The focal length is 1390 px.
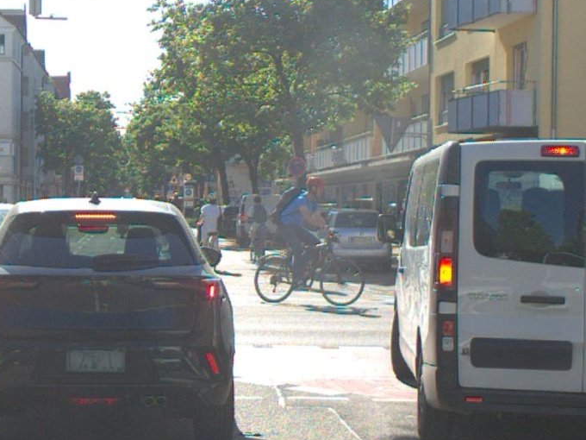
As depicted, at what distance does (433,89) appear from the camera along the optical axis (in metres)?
48.6

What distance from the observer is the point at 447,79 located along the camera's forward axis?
156ft

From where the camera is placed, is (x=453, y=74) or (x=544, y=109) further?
(x=453, y=74)

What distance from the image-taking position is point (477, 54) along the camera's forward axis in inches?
1679

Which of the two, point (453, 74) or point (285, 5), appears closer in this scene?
point (285, 5)

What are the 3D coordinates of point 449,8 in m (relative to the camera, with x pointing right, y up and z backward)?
(4.39, 5.72, -40.01)

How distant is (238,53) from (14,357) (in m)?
40.4

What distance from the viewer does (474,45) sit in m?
43.1

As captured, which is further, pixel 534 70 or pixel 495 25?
pixel 495 25

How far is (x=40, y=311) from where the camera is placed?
27.0 ft

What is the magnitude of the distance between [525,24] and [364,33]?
20.5 feet

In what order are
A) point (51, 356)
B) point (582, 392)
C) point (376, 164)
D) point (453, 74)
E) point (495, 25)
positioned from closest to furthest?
1. point (51, 356)
2. point (582, 392)
3. point (495, 25)
4. point (453, 74)
5. point (376, 164)

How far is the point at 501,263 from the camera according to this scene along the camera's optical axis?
28.6 ft

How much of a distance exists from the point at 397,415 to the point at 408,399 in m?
0.92

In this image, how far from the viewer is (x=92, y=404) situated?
8154 millimetres

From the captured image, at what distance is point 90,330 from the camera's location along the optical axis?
8.16 meters

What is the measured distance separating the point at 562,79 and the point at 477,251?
93.4 ft

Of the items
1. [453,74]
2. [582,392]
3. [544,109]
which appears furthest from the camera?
[453,74]

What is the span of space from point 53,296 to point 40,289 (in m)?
0.09

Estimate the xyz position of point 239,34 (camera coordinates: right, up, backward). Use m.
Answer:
(-1.72, 5.65, -44.49)

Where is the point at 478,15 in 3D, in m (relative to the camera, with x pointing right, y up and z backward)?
(4.94, 5.22, -38.02)

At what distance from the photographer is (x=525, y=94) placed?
36694 millimetres

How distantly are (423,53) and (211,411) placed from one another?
4219 cm
